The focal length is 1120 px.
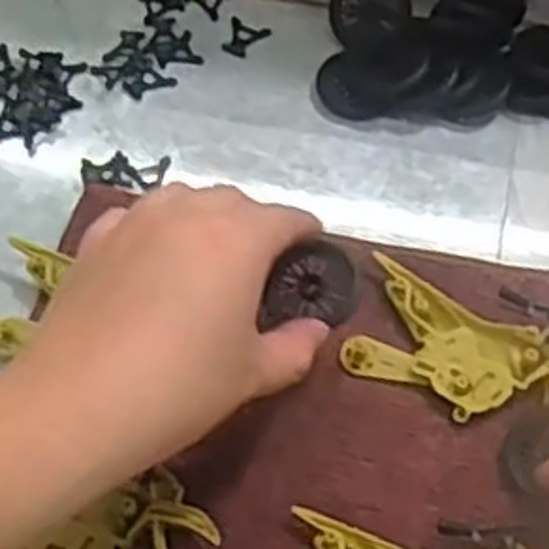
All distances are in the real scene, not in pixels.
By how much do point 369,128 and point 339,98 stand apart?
0.072 ft

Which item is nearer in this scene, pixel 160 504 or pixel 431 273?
pixel 160 504

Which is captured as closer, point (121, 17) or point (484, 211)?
point (484, 211)

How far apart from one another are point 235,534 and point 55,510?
107mm

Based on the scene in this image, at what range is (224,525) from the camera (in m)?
0.411

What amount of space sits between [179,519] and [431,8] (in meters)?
0.265

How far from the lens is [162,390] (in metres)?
0.332

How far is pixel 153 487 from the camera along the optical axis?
1.358ft

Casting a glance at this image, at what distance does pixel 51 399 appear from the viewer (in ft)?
1.056

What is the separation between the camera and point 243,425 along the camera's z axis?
0.435 m

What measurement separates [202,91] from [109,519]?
0.700 ft

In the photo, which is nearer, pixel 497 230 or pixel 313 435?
pixel 313 435

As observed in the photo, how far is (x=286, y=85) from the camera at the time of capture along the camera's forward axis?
1.732 ft

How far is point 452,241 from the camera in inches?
18.93

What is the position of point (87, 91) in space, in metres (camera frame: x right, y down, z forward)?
(-0.087, -0.085, 0.528)

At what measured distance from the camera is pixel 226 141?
514 mm

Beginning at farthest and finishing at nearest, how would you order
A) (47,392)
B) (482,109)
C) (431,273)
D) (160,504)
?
(482,109), (431,273), (160,504), (47,392)

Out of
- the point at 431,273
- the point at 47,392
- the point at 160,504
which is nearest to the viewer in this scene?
the point at 47,392

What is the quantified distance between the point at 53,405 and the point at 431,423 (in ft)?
0.556

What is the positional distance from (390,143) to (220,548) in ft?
0.664

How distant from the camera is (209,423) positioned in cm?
34.9

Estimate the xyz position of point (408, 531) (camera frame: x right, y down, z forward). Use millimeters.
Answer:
(50, 95, 413)

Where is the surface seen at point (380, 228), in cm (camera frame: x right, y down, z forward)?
(4.6, -2.0, 48.2)
